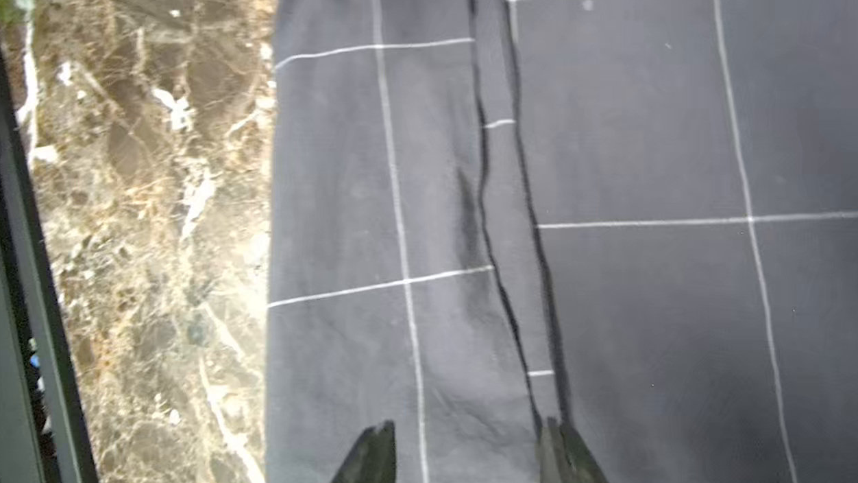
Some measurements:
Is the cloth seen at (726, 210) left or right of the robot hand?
Right
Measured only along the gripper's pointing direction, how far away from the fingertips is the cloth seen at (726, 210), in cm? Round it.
10 centimetres
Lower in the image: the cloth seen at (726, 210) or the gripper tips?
The gripper tips
